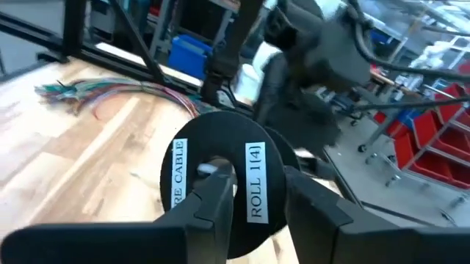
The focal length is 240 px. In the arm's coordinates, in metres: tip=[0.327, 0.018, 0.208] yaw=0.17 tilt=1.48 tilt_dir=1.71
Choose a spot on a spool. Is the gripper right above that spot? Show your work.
Spool: at (235, 138)
Spot straight below the gripper: (259, 173)
Gap right in the picture: about -0.016 m
Gap up in the picture: about 0.005 m
Picture right, in the arm's axes = (cos(yaw), sin(yaw)) = (cos(0.17), sin(0.17)) = (0.986, 0.169)
Picture up, in the arm's axes = (-sin(yaw), cos(yaw)) = (-0.169, 0.986)
Move = gap right * picture right + gap up * picture up = -0.016 * (0.986, 0.169) + 0.005 * (-0.169, 0.986) = (-0.017, 0.002) m
New position = tip + move = (0.327, 0.018) + (-0.017, 0.002) = (0.310, 0.020) m
Length of the move = sqrt((-0.017)^2 + 0.002^2) = 0.017 m
Lined up (within 0.02 m)? 0.017 < 0.02, so yes
